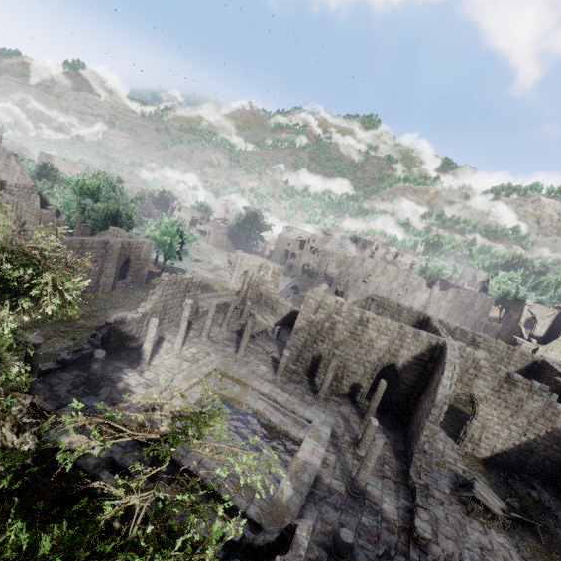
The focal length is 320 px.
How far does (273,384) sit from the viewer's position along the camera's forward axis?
23.0m

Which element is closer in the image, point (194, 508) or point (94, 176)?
point (194, 508)

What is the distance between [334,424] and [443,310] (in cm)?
5420

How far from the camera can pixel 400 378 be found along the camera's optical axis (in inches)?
933

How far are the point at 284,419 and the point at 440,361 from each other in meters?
11.0

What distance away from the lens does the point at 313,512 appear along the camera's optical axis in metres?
13.8

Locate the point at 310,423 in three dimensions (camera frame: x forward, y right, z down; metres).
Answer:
(20.04, 1.90, 9.09)

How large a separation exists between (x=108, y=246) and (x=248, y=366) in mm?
19614

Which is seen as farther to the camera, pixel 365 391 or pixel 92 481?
pixel 365 391

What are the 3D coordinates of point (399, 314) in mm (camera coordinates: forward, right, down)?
(32617, 12129, 3537)

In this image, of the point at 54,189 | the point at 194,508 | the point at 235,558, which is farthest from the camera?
the point at 54,189

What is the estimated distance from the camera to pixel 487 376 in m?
21.9

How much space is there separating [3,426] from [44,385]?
340 inches

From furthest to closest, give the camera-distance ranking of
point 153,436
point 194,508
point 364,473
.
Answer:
point 364,473, point 153,436, point 194,508

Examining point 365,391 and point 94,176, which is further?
point 94,176

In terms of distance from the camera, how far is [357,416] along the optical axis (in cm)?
2259

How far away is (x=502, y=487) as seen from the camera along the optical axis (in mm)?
20005

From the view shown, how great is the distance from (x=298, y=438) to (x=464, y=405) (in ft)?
65.2

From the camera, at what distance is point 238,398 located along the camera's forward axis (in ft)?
66.8

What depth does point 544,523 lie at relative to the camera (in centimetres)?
1788

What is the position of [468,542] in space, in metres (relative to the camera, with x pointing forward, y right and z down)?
(15.12, 8.84, 12.39)

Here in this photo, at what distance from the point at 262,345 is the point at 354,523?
52.0ft

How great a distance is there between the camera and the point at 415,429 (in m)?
20.1
